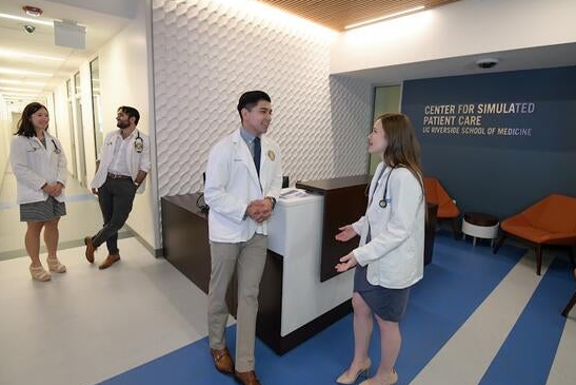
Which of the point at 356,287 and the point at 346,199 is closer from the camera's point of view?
the point at 356,287

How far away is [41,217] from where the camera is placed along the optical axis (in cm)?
310

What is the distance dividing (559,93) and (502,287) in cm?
290

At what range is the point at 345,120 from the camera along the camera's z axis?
6.22 m

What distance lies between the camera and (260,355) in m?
2.28

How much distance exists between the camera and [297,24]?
16.2ft

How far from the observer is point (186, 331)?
2518mm

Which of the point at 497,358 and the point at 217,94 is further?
the point at 217,94

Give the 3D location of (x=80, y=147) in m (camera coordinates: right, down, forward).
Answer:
(-5.14, -1.13, 7.92)

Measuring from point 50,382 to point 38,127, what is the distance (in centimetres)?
222

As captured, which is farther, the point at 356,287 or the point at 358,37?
the point at 358,37

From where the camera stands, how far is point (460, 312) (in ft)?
9.65

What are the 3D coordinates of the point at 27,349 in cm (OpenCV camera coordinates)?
(-181, 109, 225)

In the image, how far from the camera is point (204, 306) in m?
2.89

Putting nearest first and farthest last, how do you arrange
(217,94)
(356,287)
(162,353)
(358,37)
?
(356,287)
(162,353)
(217,94)
(358,37)

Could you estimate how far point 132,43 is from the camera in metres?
3.83

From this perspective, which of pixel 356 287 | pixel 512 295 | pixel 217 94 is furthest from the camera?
pixel 217 94

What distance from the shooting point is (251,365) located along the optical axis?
1.95m

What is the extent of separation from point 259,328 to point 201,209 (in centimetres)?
132

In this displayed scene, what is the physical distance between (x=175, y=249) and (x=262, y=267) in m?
1.98

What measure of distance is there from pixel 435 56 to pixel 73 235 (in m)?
5.55

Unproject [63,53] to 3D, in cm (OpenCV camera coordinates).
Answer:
(-393, -244, 557)

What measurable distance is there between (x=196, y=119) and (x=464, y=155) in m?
4.33
